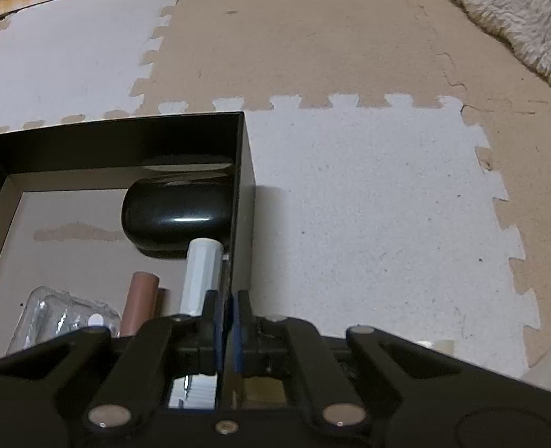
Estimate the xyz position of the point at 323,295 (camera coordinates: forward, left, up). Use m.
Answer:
(0.232, -0.029, -0.042)

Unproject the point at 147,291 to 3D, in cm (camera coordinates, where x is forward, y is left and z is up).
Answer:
(21.1, 7.0, -3.8)

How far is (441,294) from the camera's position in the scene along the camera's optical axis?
0.226 metres

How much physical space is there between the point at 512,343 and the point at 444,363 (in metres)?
0.178

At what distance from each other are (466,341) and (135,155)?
237 mm

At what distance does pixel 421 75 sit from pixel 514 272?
190 millimetres

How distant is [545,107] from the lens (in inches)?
11.85

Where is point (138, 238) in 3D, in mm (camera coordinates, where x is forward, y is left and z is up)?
(232, 82, -9)

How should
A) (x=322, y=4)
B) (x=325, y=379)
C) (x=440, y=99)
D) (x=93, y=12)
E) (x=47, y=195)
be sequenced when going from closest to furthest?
1. (x=325, y=379)
2. (x=47, y=195)
3. (x=440, y=99)
4. (x=322, y=4)
5. (x=93, y=12)

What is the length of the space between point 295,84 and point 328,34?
3.38 inches

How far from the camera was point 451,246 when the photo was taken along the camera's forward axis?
0.241 meters

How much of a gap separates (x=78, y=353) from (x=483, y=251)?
243 millimetres

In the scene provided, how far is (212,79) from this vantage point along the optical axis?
0.335 m

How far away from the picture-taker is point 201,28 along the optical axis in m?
0.380

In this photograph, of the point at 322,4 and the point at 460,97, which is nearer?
the point at 460,97

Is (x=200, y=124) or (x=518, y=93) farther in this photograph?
(x=518, y=93)

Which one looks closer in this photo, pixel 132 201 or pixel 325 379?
pixel 325 379

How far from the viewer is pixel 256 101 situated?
1.037 ft

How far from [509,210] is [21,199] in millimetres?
373

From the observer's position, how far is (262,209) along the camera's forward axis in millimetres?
263

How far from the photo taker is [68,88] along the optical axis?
0.349m

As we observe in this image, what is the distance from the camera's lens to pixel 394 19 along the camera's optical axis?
37.2 cm

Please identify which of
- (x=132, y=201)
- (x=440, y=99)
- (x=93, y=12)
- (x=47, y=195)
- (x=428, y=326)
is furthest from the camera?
(x=93, y=12)
